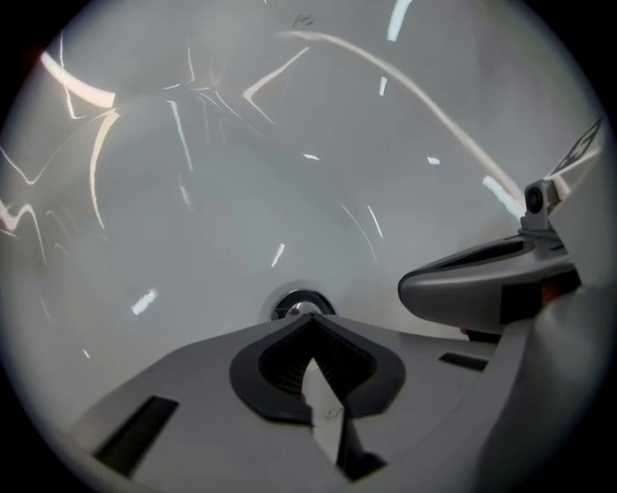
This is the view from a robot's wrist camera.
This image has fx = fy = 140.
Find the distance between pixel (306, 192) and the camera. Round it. 18 centimetres
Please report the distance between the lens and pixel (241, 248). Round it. 14 centimetres
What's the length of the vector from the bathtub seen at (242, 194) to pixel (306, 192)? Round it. 8 centimetres
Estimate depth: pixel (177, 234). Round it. 12 centimetres
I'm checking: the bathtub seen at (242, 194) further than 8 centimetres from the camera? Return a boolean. true
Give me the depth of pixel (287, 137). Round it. 18 centimetres
